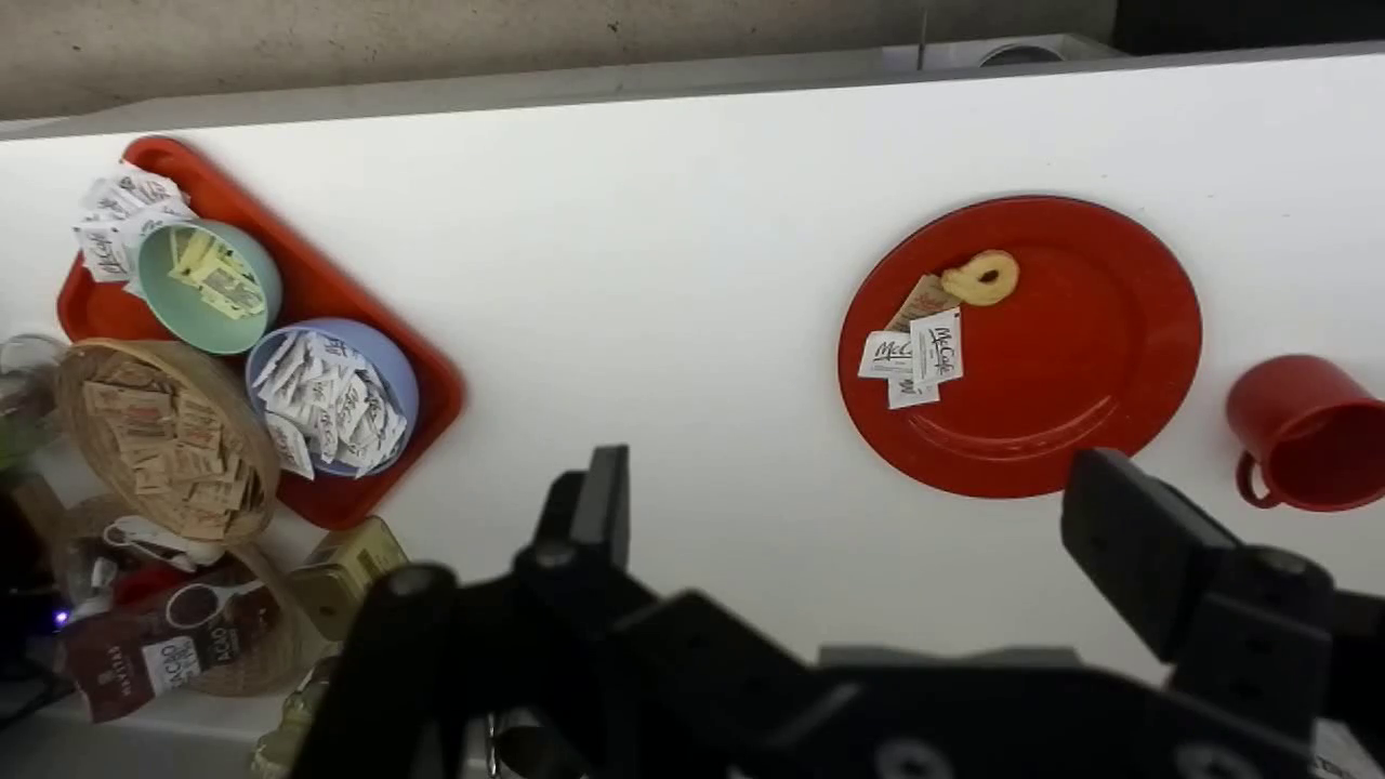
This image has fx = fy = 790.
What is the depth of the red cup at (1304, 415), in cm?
57.6
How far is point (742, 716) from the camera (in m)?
0.080
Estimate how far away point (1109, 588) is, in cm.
14.5
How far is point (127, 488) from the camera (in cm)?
85.2
